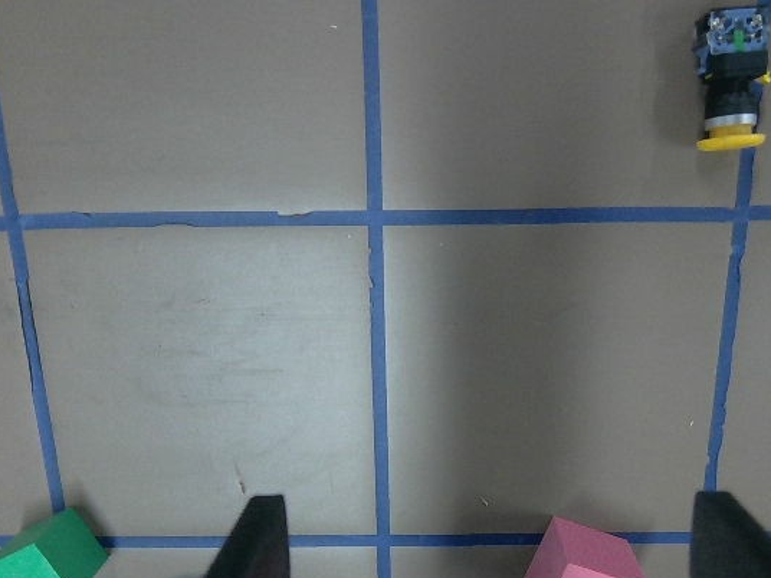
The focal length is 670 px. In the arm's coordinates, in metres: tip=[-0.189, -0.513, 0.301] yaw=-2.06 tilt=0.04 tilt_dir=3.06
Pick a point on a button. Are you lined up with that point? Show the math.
Button: at (731, 74)
Where the gripper would land: (460, 294)
Offset right in the picture ≈ 0.155 m
Offset up in the picture ≈ 0.131 m
Picture right, in the arm's axes = (cos(yaw), sin(yaw)) = (cos(-2.06), sin(-2.06)) = (-0.470, -0.883)
Picture up, in the arm's axes = (-sin(yaw), cos(yaw)) = (0.883, -0.470)
Move = offset right · picture right + offset up · picture up = 0.155 · (-0.470, -0.883) + 0.131 · (0.883, -0.470) = (0.043, -0.198) m
Goal = tip + move = (-0.189, -0.513) + (0.043, -0.198) = (-0.146, -0.711) m
Length of the move = √(0.043² + (-0.198)²) = 0.203 m
Lined up (within 0.02 m)? 0.203 ≥ 0.02, so no
